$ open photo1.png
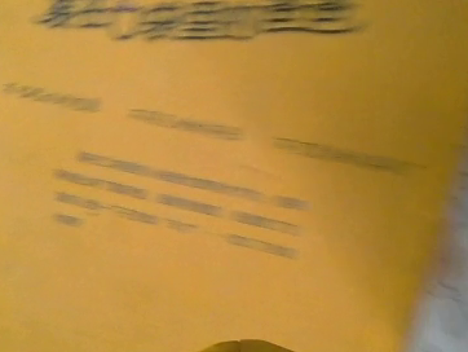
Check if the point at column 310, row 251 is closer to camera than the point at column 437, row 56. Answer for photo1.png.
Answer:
no
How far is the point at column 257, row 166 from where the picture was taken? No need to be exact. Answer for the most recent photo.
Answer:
14 centimeters
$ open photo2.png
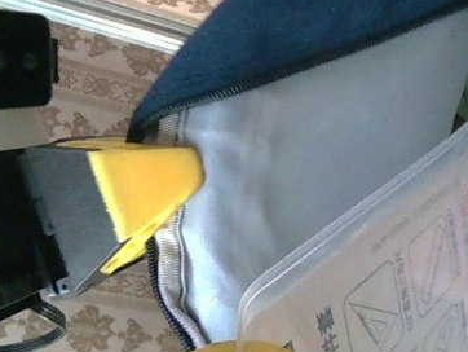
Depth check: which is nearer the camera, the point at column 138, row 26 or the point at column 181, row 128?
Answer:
the point at column 181, row 128
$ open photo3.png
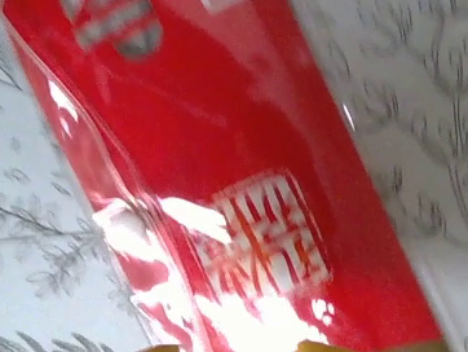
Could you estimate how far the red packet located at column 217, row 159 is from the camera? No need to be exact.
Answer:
15 centimeters
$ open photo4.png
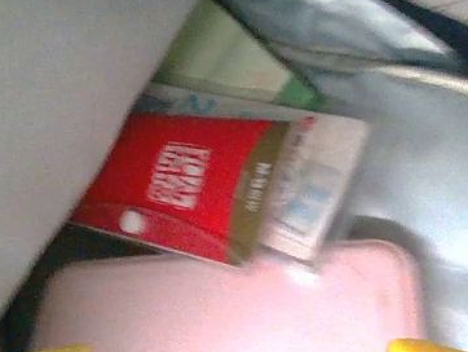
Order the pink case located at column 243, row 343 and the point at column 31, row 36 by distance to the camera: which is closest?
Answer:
the point at column 31, row 36
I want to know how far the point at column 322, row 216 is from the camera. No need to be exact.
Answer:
25 centimeters
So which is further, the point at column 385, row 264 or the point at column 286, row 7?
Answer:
the point at column 286, row 7
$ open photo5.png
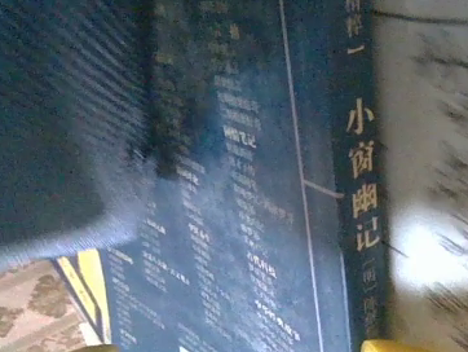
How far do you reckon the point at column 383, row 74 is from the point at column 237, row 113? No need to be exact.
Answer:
3 centimeters
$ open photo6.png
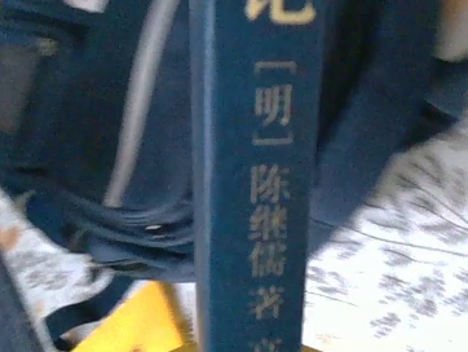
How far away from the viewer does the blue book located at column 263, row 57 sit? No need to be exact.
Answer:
4 centimeters
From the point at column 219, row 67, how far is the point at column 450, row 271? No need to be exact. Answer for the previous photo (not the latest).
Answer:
5 centimeters
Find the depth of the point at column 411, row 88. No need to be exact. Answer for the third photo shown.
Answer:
14 centimeters
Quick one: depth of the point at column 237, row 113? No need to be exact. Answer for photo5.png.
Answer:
10 centimeters
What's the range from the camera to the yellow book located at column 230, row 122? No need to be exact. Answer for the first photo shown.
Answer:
14 centimeters
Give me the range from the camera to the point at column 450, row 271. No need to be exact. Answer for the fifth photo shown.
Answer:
8 centimeters
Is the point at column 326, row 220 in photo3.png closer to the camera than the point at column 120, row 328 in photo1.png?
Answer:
yes
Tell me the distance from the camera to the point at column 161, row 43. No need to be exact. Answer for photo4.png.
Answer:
27 centimeters
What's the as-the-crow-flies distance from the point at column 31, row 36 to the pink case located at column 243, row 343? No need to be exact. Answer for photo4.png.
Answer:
16 centimeters
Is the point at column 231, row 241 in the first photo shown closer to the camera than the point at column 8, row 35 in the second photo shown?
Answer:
yes
